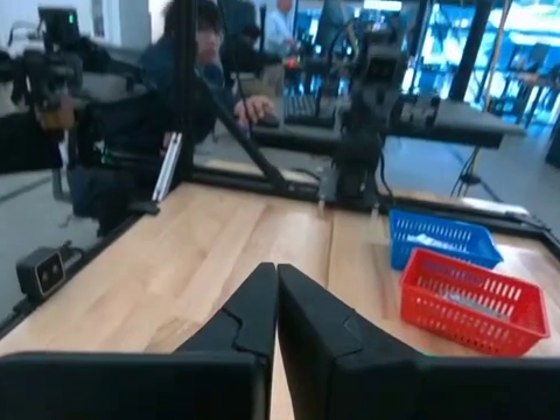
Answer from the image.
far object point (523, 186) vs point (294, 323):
Point (523, 186)
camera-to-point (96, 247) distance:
54.1cm
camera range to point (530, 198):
357.1cm
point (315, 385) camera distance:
6.8cm
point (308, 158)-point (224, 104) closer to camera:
Point (224, 104)
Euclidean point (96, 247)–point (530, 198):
392.6cm
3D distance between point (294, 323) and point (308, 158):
103.7cm
